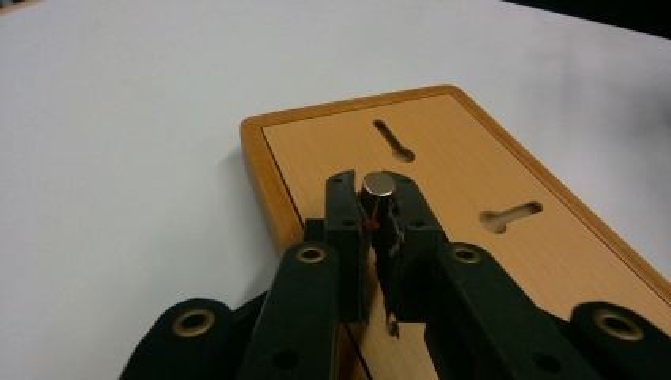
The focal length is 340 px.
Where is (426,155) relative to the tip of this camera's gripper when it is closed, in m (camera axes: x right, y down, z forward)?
(0.030, -0.022, 0.035)

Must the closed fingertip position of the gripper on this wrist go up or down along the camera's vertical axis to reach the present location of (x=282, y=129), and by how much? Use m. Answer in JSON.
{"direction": "up", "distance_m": 0.034}

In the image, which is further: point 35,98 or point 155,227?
point 35,98

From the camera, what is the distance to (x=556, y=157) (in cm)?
18.9

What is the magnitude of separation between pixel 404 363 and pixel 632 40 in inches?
15.03

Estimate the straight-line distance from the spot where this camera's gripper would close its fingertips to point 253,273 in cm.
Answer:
4.9

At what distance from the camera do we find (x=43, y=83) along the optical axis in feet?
0.631

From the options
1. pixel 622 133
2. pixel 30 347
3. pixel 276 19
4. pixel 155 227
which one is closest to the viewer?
pixel 30 347

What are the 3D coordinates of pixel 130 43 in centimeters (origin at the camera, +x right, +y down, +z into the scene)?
(-13.7, -9.8, 22.8)

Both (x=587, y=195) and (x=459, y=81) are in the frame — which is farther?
(x=459, y=81)

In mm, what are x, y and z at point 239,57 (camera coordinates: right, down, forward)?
(-64, -88, 228)

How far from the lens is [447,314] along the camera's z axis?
0.219ft

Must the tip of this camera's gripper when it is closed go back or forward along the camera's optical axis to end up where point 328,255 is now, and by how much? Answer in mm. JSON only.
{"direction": "back", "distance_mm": 44}

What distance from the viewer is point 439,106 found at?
0.570ft

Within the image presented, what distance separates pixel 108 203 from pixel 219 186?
45mm

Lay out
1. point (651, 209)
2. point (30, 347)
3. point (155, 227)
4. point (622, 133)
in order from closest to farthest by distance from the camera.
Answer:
point (30, 347), point (155, 227), point (651, 209), point (622, 133)

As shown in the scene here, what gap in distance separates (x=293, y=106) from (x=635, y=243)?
0.593 feet

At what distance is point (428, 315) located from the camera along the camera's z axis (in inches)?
3.01

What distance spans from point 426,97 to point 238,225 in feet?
0.373

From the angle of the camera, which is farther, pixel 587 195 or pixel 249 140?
pixel 587 195

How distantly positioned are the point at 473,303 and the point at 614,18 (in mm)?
438

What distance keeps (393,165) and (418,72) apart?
129mm

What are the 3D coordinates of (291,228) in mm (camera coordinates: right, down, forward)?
(-13, 11, 103)

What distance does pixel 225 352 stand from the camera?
2.18 inches

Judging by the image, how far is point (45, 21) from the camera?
0.238m

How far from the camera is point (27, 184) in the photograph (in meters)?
0.146

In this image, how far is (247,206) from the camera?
0.487 ft
